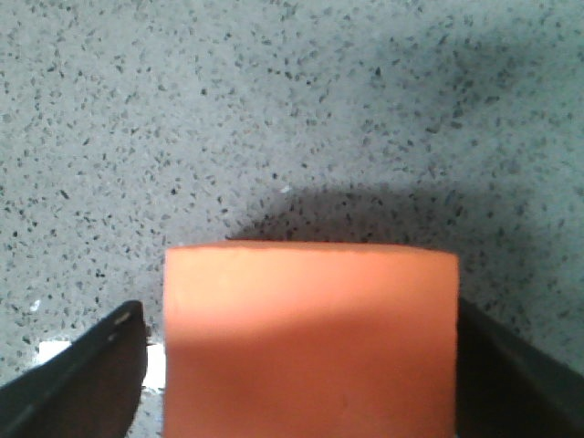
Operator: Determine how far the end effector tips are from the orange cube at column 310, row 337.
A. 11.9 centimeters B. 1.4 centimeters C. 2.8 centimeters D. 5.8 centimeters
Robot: C. 2.8 centimeters
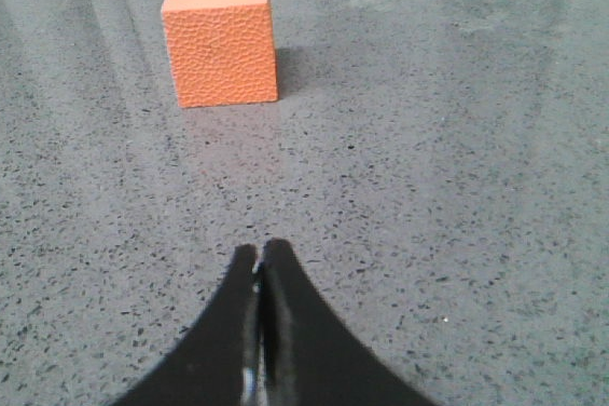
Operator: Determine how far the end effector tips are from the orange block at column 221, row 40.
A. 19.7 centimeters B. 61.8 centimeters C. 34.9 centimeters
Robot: A. 19.7 centimeters
